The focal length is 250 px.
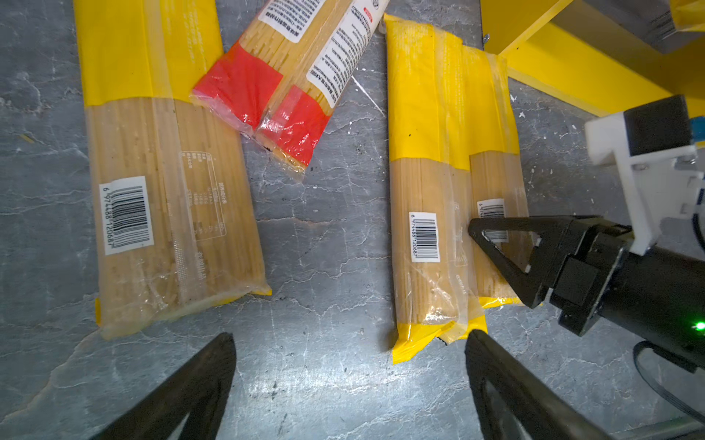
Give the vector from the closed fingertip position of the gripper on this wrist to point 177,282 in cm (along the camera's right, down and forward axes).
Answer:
(-9.9, -1.1, 4.7)

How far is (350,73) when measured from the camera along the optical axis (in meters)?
0.225

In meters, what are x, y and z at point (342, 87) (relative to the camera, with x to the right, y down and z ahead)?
(-0.009, -0.100, 0.219)

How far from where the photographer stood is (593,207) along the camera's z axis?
13.59 inches

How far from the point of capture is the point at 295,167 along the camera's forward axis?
0.202m

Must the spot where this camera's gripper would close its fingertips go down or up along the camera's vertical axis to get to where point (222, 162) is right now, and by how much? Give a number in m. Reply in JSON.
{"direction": "up", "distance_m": 0.080}

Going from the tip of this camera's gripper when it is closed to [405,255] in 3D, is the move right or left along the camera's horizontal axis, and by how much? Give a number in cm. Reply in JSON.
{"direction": "right", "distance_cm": 4.5}

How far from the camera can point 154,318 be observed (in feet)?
0.450

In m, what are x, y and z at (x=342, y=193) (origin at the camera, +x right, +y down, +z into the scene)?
(-0.008, -0.012, 0.217)

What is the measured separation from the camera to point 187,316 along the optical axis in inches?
6.40

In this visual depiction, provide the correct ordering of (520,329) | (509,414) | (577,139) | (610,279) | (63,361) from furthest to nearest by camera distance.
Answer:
(577,139) → (520,329) → (610,279) → (63,361) → (509,414)

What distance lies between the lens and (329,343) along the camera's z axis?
18.9cm

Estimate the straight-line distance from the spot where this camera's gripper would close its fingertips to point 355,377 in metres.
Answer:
0.121

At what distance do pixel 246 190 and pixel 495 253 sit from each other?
0.208m

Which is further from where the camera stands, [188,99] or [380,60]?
[380,60]

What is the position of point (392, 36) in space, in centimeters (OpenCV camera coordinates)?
(4.1, -16.2, 24.9)

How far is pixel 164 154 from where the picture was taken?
0.492 feet

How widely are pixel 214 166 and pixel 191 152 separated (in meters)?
0.015

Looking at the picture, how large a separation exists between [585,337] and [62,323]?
1.543ft

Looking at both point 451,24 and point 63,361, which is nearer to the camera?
point 63,361

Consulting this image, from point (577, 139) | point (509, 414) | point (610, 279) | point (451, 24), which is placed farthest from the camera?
point (577, 139)

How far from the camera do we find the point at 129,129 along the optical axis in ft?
0.480

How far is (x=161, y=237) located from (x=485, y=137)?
281mm

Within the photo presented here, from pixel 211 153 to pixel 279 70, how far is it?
0.078 metres

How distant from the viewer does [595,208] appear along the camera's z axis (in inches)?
13.63

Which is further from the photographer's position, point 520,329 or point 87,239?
point 520,329

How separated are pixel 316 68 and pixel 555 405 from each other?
0.720 feet
